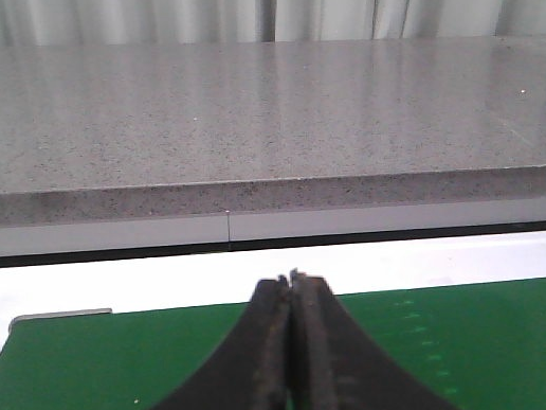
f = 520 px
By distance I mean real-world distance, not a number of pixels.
The spot at 528,19 and the spot at 116,279 are 105.7 cm apart.
Of the spot at 528,19 and the spot at 116,279, the more remote from the camera is the spot at 528,19.
In the comparison between the spot at 528,81 and the spot at 333,112, the closer to the camera is the spot at 333,112.
The camera sees the spot at 527,316 at a depth of 41.4 cm.
The depth at the spot at 217,47 is 106.1 cm.
From where the picture was taken, the spot at 393,168 is about 58.5 cm away.
A straight line from the spot at 527,316 to the spot at 333,112 would be 41.0 cm long.
